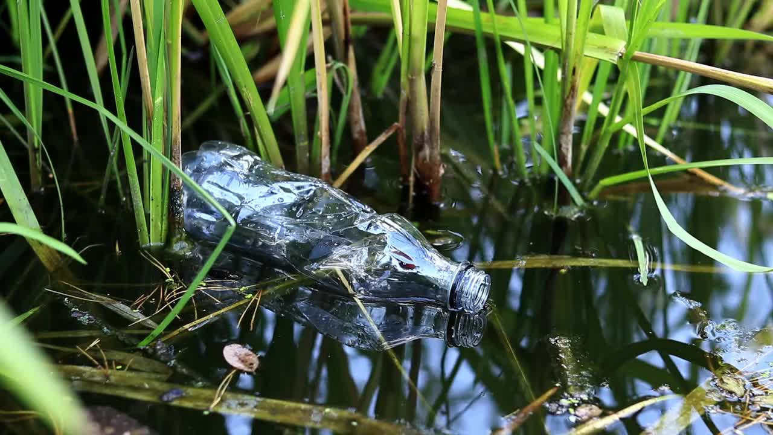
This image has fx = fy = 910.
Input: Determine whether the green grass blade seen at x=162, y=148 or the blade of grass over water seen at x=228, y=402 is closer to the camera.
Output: blade of grass over water
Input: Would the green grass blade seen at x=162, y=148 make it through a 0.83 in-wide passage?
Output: yes
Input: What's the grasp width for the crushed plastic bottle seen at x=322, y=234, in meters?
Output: 0.059
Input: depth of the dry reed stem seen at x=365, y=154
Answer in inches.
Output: 27.4
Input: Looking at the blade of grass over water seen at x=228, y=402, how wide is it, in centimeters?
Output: 1.0
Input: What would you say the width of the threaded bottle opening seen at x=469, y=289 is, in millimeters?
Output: 27
